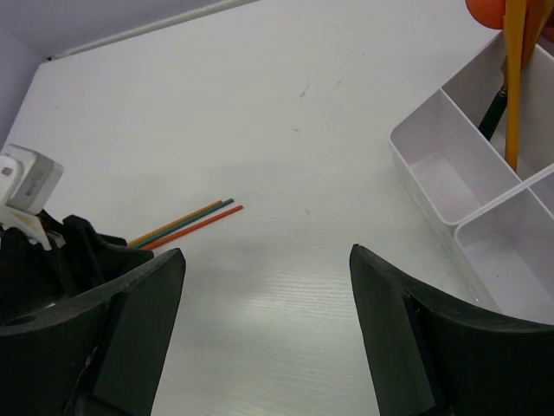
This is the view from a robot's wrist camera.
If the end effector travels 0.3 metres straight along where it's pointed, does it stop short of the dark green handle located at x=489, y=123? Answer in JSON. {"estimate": false}
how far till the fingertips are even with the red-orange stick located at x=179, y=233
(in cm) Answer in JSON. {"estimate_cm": 16.3}
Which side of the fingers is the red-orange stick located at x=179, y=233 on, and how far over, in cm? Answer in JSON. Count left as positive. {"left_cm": 11.4}
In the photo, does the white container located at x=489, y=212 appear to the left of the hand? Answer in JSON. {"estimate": false}
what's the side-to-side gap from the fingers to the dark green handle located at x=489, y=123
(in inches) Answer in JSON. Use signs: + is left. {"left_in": -6.5}
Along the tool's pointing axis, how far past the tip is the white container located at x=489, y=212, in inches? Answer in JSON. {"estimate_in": 2.3}
